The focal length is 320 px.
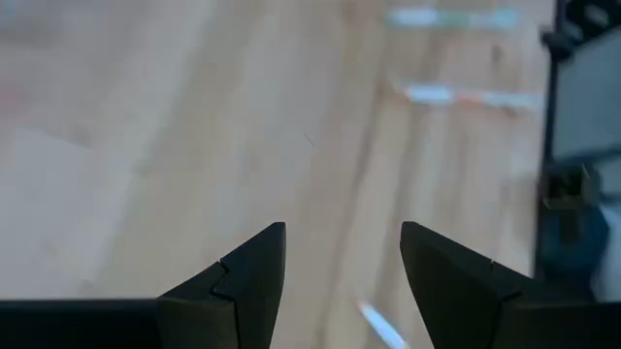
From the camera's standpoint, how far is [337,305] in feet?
0.947

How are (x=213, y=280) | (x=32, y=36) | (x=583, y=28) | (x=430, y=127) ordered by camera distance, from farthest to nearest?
(x=583, y=28) → (x=430, y=127) → (x=32, y=36) → (x=213, y=280)

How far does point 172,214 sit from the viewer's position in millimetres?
266

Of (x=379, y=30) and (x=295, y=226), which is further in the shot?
(x=379, y=30)

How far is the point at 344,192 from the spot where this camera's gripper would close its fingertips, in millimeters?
204

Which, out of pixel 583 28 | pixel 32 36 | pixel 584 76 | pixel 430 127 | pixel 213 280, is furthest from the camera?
pixel 583 28

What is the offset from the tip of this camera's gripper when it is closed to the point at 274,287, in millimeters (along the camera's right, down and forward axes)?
(-21, 11, -22)

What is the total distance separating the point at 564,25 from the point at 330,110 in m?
0.400

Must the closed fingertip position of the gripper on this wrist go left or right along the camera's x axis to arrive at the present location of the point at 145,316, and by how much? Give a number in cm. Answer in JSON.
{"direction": "left", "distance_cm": 2.9}

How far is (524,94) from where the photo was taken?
40.3cm

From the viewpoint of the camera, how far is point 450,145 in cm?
35.7

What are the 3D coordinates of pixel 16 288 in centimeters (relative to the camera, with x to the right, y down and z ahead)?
(-21.6, 8.1, 22.8)

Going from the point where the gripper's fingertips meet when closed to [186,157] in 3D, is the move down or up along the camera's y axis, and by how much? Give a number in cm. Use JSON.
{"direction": "up", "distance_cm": 3.7}

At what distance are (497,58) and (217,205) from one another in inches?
15.32

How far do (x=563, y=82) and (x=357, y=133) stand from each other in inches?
12.44

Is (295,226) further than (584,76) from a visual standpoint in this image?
No

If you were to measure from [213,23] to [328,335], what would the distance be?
1.038 feet

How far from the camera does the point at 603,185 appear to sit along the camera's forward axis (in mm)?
335

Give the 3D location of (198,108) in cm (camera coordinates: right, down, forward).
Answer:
(-10.6, -6.4, 28.9)

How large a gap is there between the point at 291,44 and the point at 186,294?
1.028ft

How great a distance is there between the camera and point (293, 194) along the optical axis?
11.72 inches

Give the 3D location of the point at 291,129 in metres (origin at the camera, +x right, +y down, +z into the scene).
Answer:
(-0.021, -0.047, 0.310)

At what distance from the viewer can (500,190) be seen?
1.192ft

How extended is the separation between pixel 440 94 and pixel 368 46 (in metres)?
0.101

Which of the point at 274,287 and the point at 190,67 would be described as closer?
the point at 274,287

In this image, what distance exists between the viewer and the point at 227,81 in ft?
0.990

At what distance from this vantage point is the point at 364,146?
0.328m
